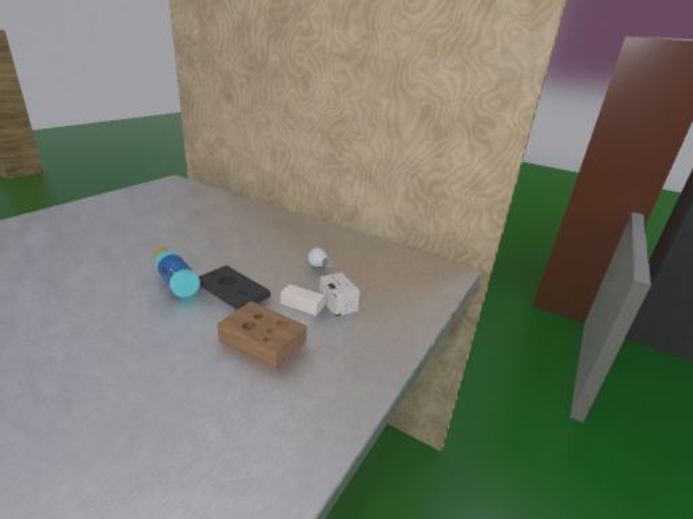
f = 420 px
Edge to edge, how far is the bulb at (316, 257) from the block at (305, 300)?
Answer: 11 centimetres
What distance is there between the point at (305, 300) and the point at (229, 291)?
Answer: 14 centimetres
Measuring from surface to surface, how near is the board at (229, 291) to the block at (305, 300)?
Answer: 3 centimetres
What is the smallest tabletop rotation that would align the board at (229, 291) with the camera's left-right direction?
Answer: 39°
